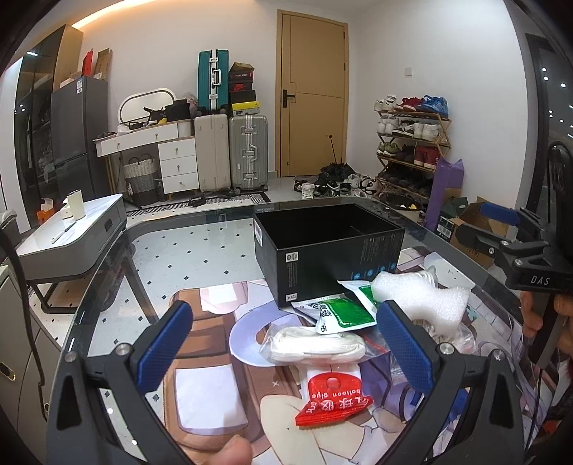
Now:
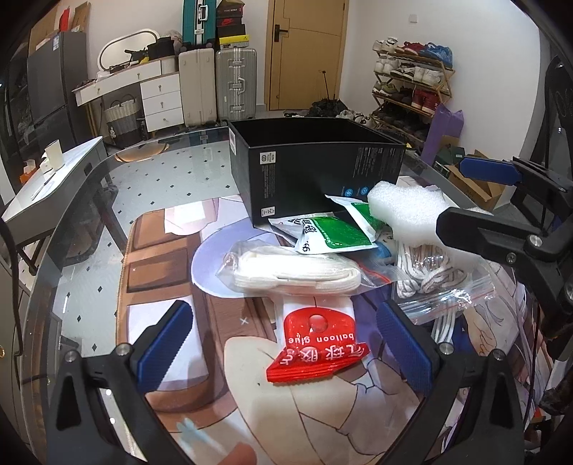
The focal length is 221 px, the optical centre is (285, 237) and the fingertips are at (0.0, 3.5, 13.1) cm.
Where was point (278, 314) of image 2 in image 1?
[303, 378]
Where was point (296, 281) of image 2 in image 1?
[317, 355]
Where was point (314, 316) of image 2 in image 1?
[330, 378]
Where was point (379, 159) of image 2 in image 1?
[382, 245]
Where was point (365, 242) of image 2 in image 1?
[369, 320]
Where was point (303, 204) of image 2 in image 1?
[319, 289]
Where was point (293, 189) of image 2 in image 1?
[311, 277]
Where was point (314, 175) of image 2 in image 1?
[328, 265]
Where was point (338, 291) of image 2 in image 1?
[348, 360]
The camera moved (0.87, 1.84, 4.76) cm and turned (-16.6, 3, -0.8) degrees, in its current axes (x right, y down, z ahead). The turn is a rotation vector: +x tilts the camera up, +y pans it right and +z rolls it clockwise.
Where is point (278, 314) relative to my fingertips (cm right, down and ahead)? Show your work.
Same point in image 1: (303, 378)
Lens distortion: too large to triangulate
Depth ≈ 13.6 cm
Right of the camera ≈ -0.4 cm
Down from the camera ≈ 4.9 cm
Offset = (right, down, depth) - fingertips = (-0.4, 4.9, 13.6) - (0.0, 3.5, 13.1) = (-0.4, 1.4, 0.5) cm
Would the fingertips close on that exact spot? maybe
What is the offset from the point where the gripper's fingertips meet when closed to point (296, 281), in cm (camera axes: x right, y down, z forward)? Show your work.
Same point in image 1: (317, 355)
Lens distortion: too large to triangulate
Depth ≈ 11.5 cm
Right of the camera = (x - centre x) · depth / focal length = (296 - 285) · 11.5 / 221 = 0.6 cm
Down from the camera = (y - centre y) · depth / focal length = (281 - 237) · 11.5 / 221 = 2.3 cm
Offset = (right, down, depth) - fingertips = (0.6, 2.3, 11.5) - (0.0, 3.5, 13.1) = (0.6, -1.2, -1.6) cm
Would the fingertips close on that exact spot? maybe
